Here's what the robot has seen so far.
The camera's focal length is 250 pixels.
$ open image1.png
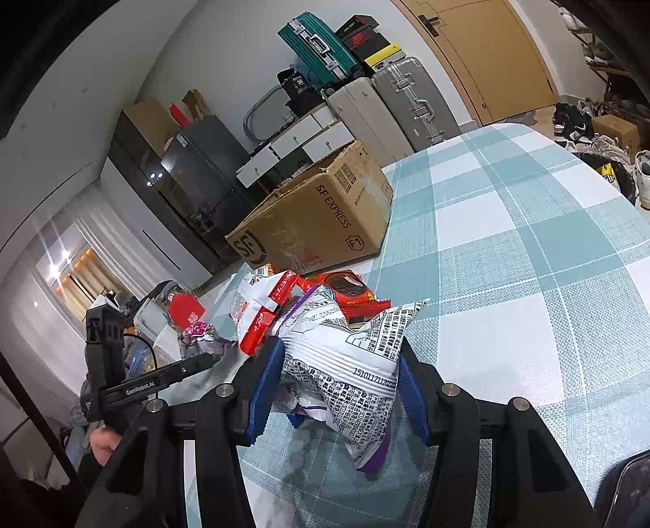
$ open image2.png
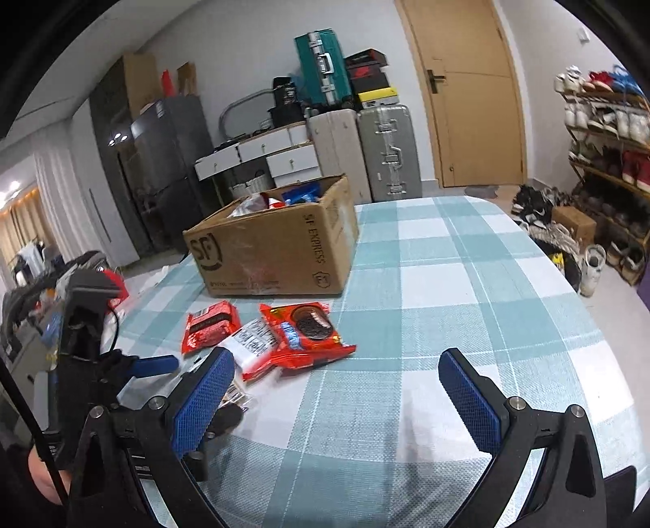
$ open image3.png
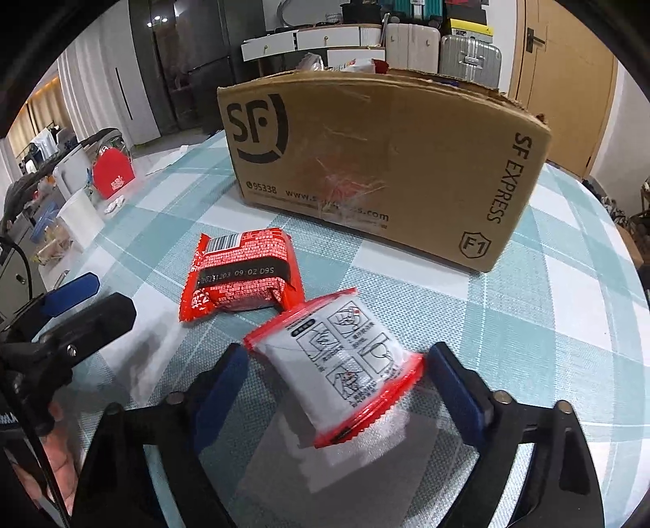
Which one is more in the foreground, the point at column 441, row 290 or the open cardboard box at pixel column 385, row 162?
the open cardboard box at pixel column 385, row 162
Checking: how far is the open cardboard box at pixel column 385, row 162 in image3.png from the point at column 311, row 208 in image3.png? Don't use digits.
seven centimetres
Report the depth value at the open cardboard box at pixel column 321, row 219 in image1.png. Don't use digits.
twenty-eight centimetres
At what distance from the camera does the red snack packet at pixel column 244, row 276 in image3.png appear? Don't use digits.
fourteen centimetres
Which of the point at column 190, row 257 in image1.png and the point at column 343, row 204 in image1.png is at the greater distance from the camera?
the point at column 190, row 257 in image1.png
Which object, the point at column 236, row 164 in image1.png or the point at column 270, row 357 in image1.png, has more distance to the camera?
the point at column 236, row 164 in image1.png
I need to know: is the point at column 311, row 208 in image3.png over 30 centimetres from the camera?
no
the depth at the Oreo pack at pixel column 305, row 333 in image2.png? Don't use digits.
twenty-one centimetres
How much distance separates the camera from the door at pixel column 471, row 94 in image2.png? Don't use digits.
one hundred seventy centimetres
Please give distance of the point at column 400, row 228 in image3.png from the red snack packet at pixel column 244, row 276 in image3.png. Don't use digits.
eleven centimetres
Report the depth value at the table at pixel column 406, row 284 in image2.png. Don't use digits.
thirty centimetres
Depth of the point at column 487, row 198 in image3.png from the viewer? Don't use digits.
twelve centimetres
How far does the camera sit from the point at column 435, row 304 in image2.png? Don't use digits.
twenty-six centimetres
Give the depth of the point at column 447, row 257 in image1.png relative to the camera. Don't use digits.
twenty-three centimetres
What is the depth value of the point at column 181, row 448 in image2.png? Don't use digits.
five centimetres
